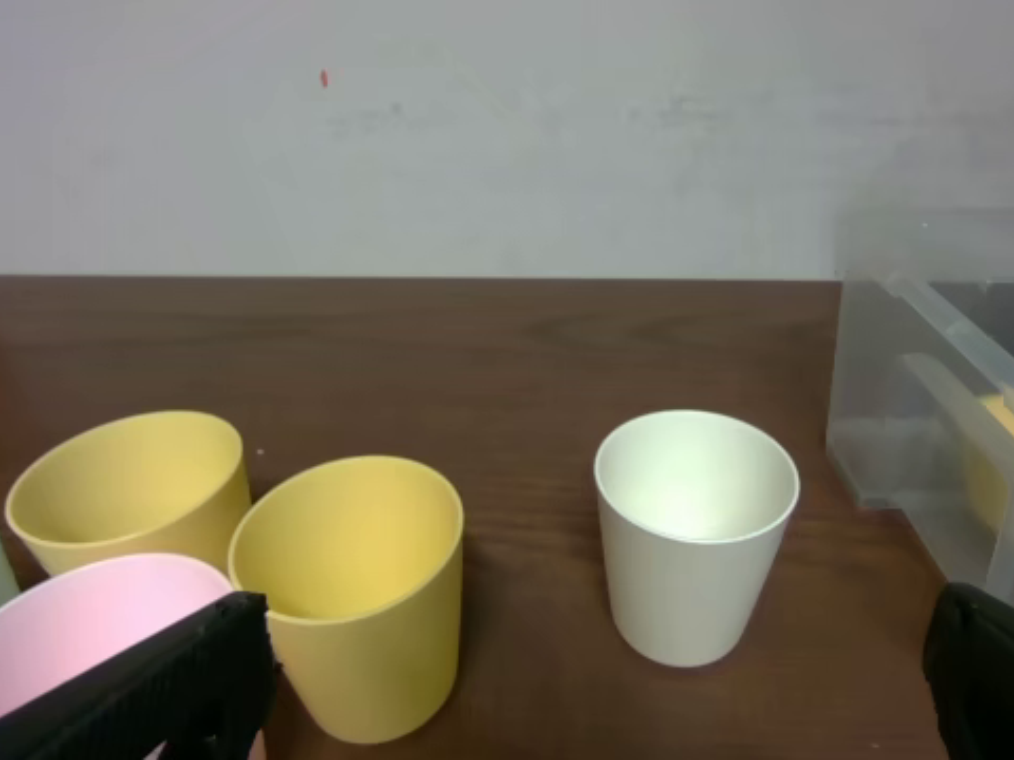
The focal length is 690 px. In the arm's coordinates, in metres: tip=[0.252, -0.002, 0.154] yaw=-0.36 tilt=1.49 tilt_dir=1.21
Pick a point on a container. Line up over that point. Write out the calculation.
Container: at (941, 345)
Where the gripper would land: below the image
Error right in the image ≈ 0.143 m
Error up in the image ≈ 0.174 m
Image right, in the arm's axes = (cos(yaw), sin(yaw)) = (cos(-0.36), sin(-0.36)) = (0.936, -0.352)
Image up, in the arm's axes = (-sin(yaw), cos(yaw)) = (0.352, 0.936)
Move = error right × image right + error up × image up = 0.143 × (0.936, -0.352) + 0.174 × (0.352, 0.936) = (0.195, 0.113) m
Goal = tip + move = (0.252, -0.002) + (0.195, 0.113) = (0.447, 0.111) m
Length of the move = √(0.195² + 0.113²) = 0.225 m
Already lined up (within 0.02 m)? 0.225 ≥ 0.02, so no
